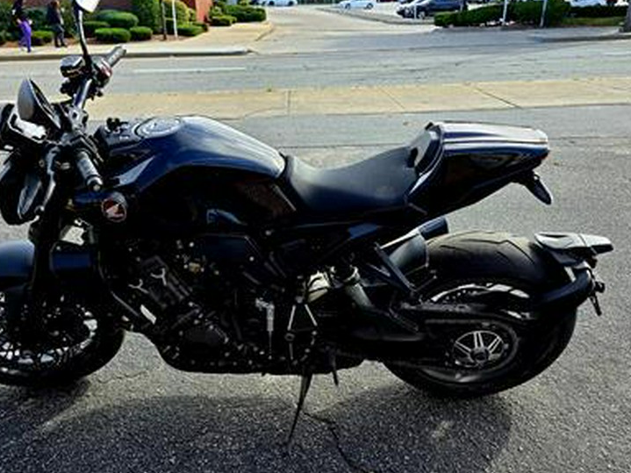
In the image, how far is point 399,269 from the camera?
221 cm

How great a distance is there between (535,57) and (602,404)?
14.4 meters

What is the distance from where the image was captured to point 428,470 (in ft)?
7.35

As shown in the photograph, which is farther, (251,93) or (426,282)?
(251,93)

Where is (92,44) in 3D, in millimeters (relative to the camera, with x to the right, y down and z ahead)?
(-8751, -7538, 21582)

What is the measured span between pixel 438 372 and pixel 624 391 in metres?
0.93

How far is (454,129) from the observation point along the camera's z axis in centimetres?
208

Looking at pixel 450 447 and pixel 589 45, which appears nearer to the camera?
pixel 450 447

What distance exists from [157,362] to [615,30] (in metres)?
24.8

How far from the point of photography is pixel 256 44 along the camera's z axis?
22655mm

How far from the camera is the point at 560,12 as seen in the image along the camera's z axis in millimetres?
25764

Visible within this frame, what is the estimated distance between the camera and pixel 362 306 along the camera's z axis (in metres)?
2.21

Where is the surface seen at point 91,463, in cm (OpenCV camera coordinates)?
(-93, 94, 226)

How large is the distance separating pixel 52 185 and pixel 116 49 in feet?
3.11

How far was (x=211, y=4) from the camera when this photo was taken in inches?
1468

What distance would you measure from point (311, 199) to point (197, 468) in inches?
47.5

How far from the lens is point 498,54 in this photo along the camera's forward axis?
628 inches

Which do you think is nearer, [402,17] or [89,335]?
[89,335]

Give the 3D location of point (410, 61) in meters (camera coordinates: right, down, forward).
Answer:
(2.52, -4.65, 14.94)

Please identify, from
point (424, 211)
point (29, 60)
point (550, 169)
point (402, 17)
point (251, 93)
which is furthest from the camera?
point (402, 17)

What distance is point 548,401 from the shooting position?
8.59 feet

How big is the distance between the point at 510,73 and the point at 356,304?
11600mm

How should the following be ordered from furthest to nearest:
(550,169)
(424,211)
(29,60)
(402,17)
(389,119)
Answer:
(402,17) > (29,60) > (389,119) > (550,169) > (424,211)
